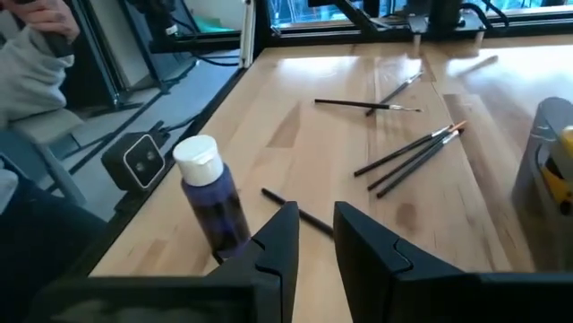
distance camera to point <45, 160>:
76.9cm.
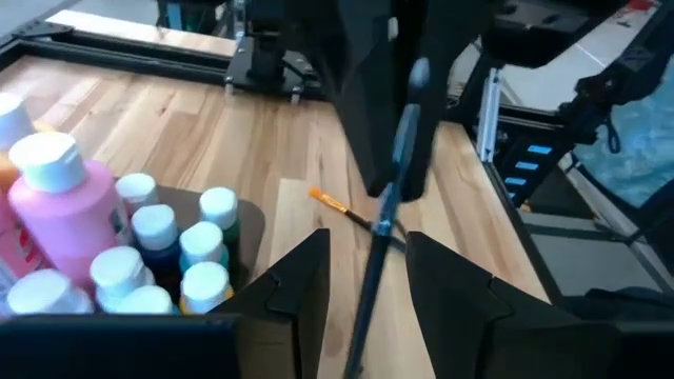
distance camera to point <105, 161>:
40.3cm.
